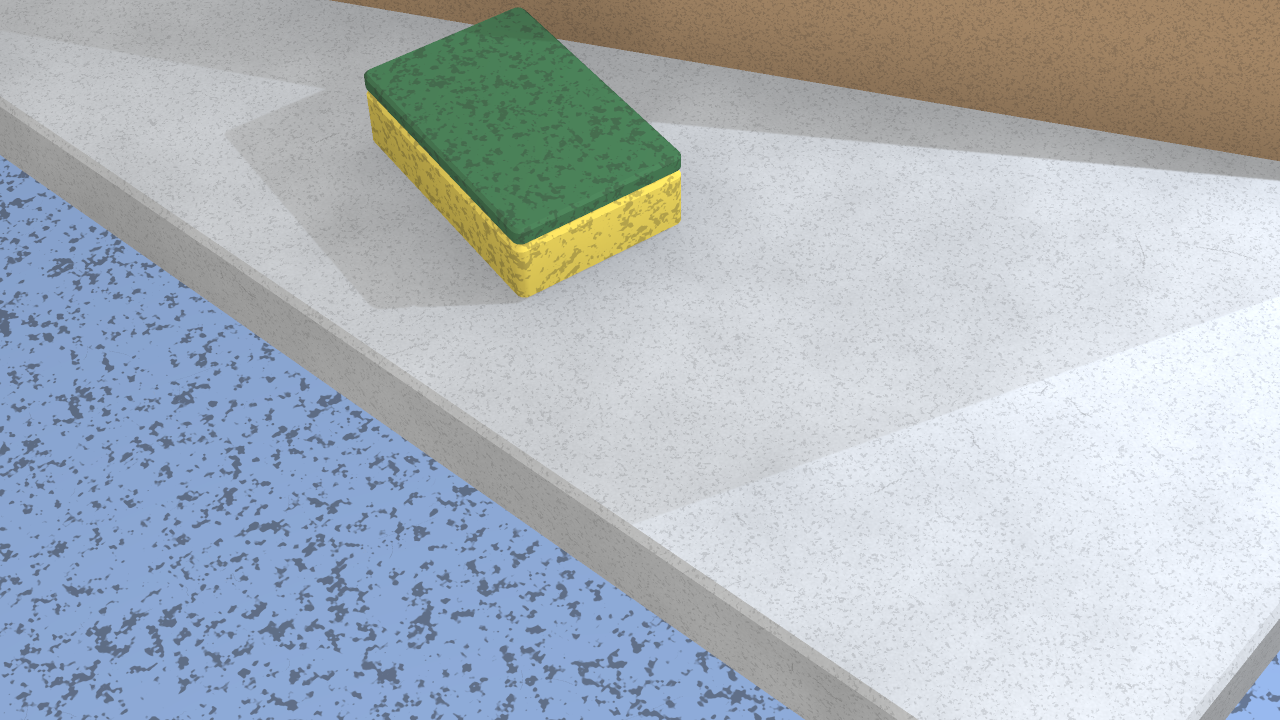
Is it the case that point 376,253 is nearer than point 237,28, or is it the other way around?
point 376,253

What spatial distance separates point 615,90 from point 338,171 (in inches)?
3.56

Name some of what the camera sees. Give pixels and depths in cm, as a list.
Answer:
- sponge (524, 150): 56.2 cm

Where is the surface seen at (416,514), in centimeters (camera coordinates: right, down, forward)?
(-16.1, 11.2, 144.4)

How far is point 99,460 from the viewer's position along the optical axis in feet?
4.869

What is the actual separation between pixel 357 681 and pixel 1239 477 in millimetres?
921

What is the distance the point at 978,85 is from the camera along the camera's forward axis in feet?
1.992

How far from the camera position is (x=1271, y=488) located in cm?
51.0

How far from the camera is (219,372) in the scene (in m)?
1.543

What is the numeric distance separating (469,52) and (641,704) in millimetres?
806

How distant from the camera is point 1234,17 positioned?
1.853 feet

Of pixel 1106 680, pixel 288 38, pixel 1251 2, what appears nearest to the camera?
pixel 1106 680

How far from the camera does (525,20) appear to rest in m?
0.603

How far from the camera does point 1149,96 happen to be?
59.2 centimetres

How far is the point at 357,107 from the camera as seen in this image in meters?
0.619

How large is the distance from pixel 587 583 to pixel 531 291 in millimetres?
860

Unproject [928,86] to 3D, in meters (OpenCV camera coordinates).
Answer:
(0.088, -0.084, 0.613)

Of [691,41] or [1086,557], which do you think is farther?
[691,41]
